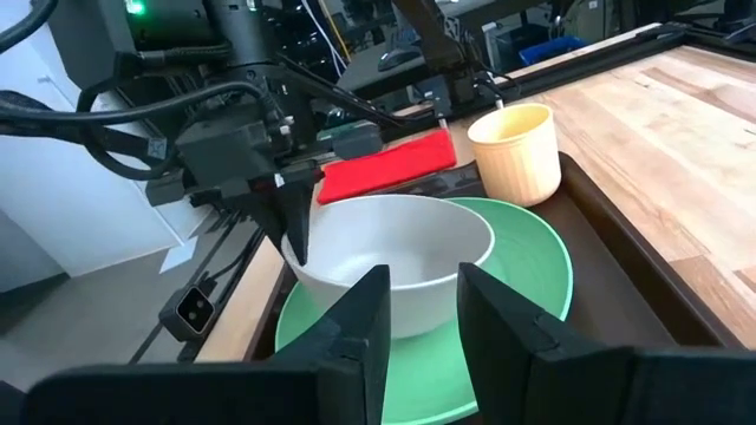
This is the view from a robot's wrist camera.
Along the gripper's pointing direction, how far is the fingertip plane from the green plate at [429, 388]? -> 4.6 inches
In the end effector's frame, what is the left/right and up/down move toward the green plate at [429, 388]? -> right: 0.8 inches / down: 6.3 inches
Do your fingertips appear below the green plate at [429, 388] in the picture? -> no
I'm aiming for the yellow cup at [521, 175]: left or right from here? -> right
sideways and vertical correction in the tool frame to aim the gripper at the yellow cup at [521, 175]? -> right: 5.1 inches / down: 1.8 inches
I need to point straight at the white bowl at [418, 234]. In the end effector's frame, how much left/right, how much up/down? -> right: 0.9 inches / down: 3.8 inches
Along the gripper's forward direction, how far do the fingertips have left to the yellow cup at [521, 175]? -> 11.2 inches
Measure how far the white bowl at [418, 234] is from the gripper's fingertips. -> 10.6 inches
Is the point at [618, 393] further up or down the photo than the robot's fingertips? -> down
